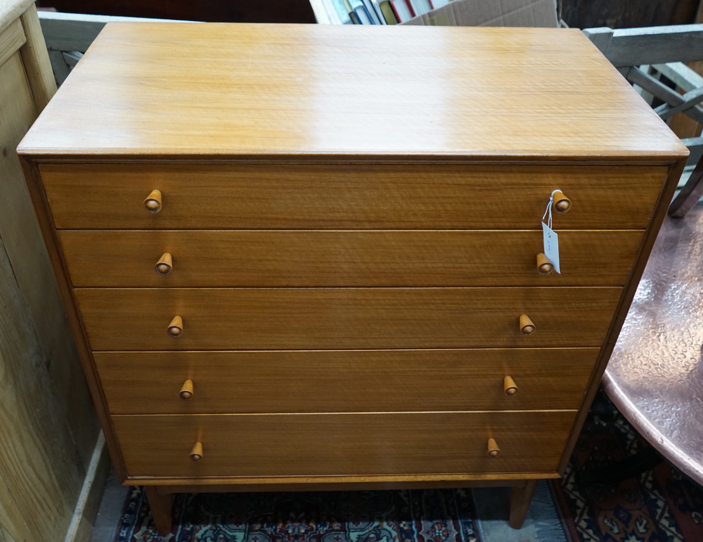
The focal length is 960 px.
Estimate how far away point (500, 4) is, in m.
1.844
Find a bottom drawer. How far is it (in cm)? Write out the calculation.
Position in the image: (344, 442)
Opposite edges: (122, 446), (565, 442)
Apparent size = √((565 - 122)² + (446 - 442)²) = 443 px
True size ≈ 77.6 cm
Distance from the camera = focal length · true size / apparent size = 960 · 77.6 / 443 = 168.2 cm
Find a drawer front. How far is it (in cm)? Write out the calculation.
Position in the image: (348, 197)
Opposite edges: (48, 197), (656, 197)
Apparent size = 656 - 48 = 608 px
True size ≈ 86.0 cm
Distance from the camera = focal length · true size / apparent size = 960 · 86.0 / 608 = 135.8 cm
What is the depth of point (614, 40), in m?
1.972
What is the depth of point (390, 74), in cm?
150.3
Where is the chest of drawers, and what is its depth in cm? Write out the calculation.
Position in the image: (344, 249)
Opposite edges: (53, 254), (654, 235)
Apparent size = √((654 - 53)² + (254 - 235)²) = 601 px
True size ≈ 91.9 cm
Distance from the camera = focal length · true size / apparent size = 960 · 91.9 / 601 = 146.8 cm
